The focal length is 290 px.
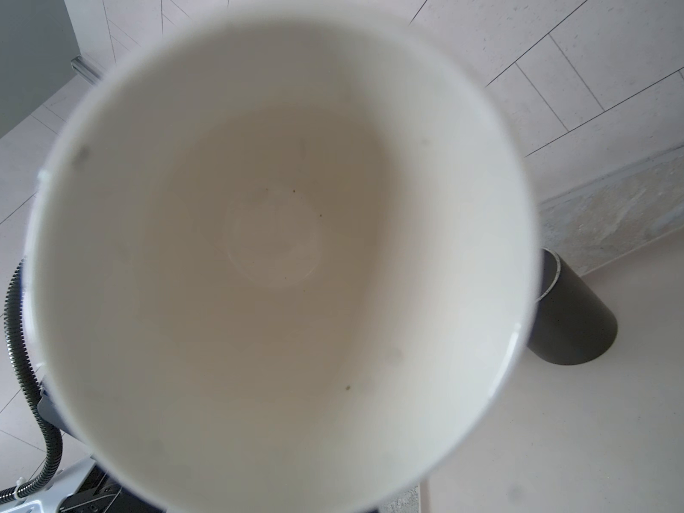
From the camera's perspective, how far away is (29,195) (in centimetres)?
59.8

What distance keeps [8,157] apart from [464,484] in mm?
1059

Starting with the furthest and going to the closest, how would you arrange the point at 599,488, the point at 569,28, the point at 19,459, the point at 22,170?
the point at 22,170 → the point at 19,459 → the point at 569,28 → the point at 599,488

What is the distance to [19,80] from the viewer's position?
0.588 metres

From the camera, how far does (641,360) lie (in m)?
0.288

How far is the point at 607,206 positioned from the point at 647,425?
0.260 meters

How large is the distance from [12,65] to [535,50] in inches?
38.05

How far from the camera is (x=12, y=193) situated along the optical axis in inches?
22.94

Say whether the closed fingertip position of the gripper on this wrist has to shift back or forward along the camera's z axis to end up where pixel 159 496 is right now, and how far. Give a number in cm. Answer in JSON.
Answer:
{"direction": "back", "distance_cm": 3.8}

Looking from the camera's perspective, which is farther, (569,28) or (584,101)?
(584,101)

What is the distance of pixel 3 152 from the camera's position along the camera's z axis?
1.945 ft

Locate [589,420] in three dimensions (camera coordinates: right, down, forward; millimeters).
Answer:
(225, 142, 285)

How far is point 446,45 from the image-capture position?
0.429 meters

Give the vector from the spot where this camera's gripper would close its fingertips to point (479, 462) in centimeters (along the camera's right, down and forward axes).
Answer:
(16.4, 15.9, 23.7)

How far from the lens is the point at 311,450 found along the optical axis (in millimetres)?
74

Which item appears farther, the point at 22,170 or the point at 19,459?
the point at 22,170

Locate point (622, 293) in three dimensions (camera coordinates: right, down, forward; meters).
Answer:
(0.285, 0.037, 0.332)

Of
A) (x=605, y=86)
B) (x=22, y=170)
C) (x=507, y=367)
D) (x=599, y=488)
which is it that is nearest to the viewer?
(x=507, y=367)

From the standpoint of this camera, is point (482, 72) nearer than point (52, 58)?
Yes

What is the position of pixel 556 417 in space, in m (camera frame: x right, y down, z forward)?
(0.211, 0.151, 0.304)

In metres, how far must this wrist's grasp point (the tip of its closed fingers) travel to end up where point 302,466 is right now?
0.023

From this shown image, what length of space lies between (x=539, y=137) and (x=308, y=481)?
1.764 feet

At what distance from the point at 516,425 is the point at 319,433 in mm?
339

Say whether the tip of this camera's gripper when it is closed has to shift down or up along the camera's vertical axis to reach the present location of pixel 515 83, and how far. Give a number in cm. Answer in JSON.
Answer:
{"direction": "up", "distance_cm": 27.1}

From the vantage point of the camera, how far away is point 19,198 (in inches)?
23.11

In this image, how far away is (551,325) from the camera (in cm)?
29.6

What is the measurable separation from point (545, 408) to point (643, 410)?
2.81 inches
